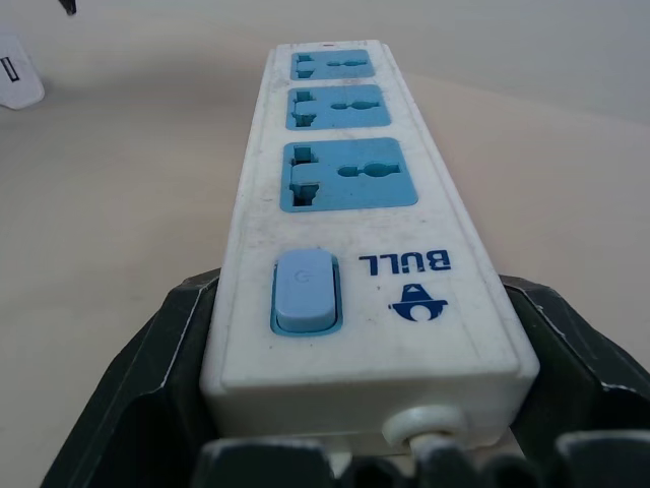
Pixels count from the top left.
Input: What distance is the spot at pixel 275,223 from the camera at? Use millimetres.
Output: 87
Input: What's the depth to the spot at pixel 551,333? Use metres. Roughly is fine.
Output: 0.06
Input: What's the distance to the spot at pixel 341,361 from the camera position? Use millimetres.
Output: 64
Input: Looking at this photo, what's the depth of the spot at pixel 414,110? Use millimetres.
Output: 130
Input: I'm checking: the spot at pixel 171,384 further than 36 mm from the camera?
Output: Yes.
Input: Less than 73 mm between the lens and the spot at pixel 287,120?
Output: No.
